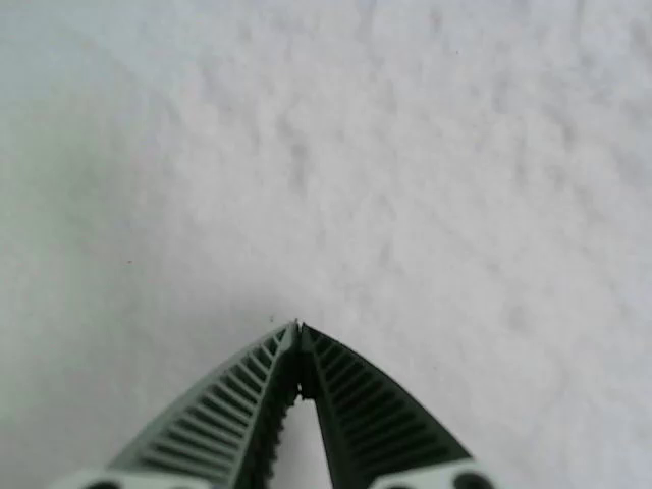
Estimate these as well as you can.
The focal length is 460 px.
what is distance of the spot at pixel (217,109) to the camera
Approx. 14.5 cm

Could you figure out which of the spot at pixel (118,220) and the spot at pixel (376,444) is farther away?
The spot at pixel (118,220)

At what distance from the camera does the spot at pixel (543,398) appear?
Approx. 12.1 cm

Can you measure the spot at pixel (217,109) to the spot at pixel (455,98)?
Approx. 7.3 cm

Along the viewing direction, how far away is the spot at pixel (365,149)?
Approx. 13.7 cm

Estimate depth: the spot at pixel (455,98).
Approx. 13.6 cm

